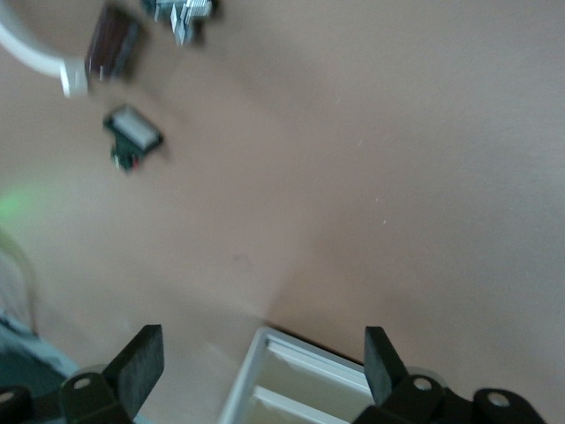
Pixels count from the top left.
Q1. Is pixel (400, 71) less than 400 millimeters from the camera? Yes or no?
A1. Yes.

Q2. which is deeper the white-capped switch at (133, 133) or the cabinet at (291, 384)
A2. cabinet

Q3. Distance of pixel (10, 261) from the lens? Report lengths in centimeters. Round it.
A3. 54

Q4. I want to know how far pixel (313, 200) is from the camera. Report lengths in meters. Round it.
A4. 0.35

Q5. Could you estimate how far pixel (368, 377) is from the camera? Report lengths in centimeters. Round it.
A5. 14

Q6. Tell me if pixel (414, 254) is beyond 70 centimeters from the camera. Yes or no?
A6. No.

